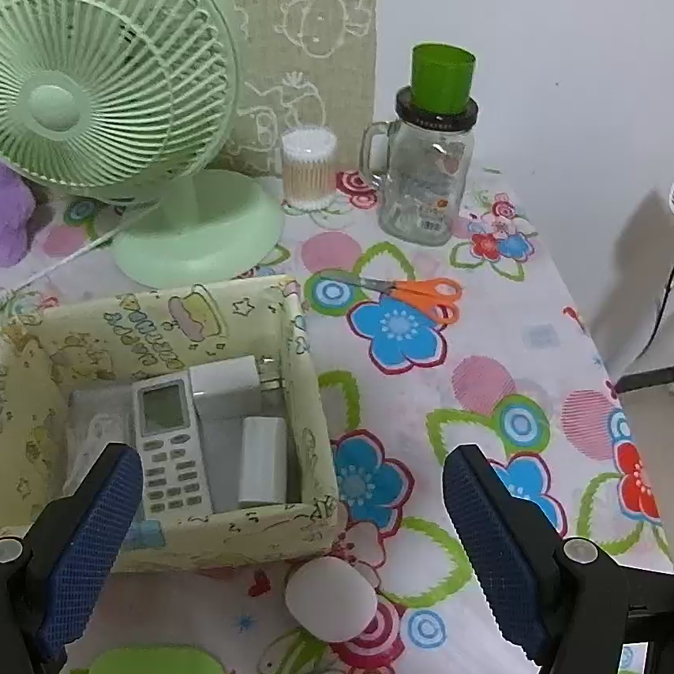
Operator: 10 cm of clearance, enough for the cotton swab jar?
Robot: yes
Operator: Depth to the green desk fan, please. In centimeters, please.
Robot: It's 21.6 cm away.
Operator: Which is nearer to the camera, would you say: the white remote near (166, 423) or the cotton swab jar?
Robot: The white remote is closer.
Operator: I'd like the real length of the cotton swab jar, please. In centimeters, please.
Robot: Looks like 8.7 cm.
